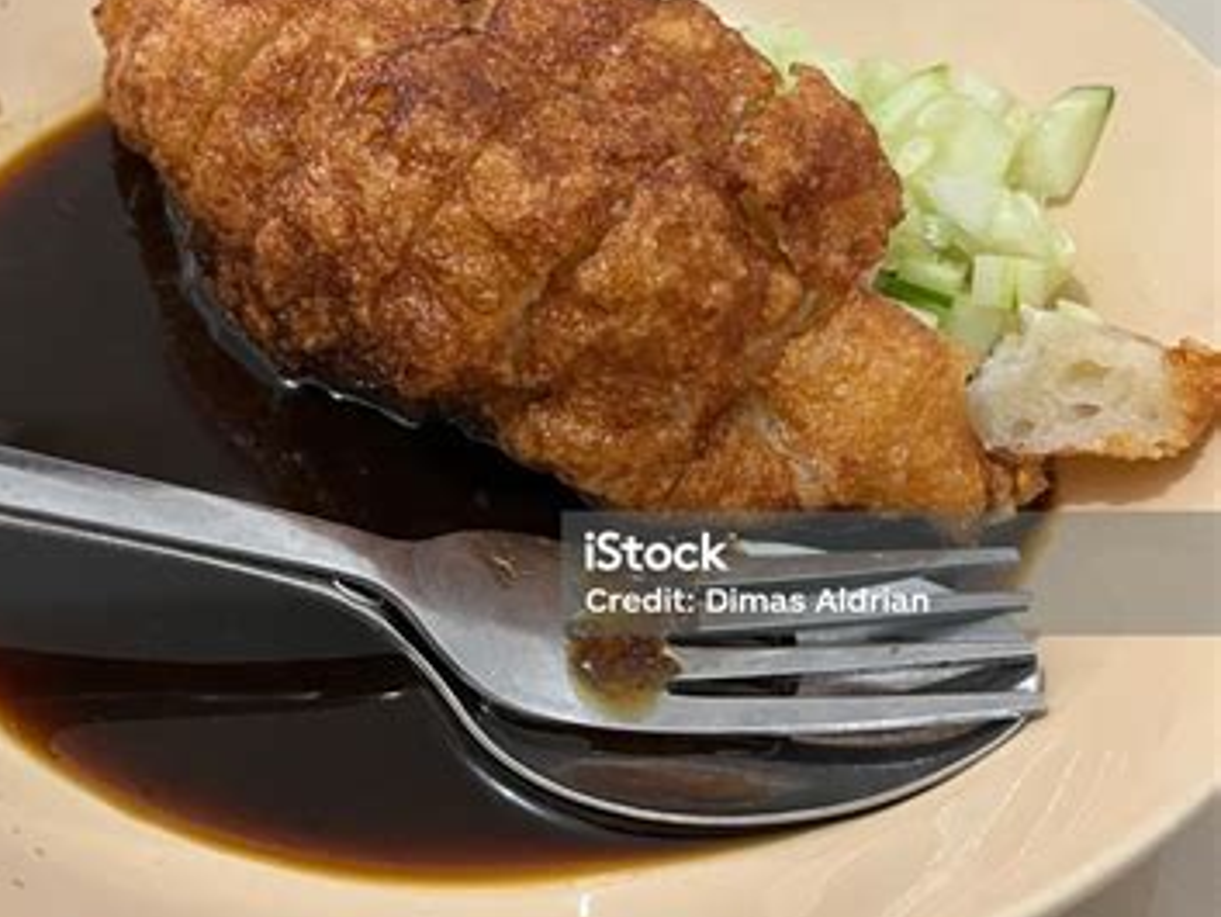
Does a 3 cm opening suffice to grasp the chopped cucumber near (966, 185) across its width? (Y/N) N
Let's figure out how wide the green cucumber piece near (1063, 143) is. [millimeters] 8 mm
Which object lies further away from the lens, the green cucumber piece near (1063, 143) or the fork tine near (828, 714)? the green cucumber piece
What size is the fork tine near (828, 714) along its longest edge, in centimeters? 4.7 cm
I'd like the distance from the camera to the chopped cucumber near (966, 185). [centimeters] 36.0 cm
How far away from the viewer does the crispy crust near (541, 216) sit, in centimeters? 31.7 cm
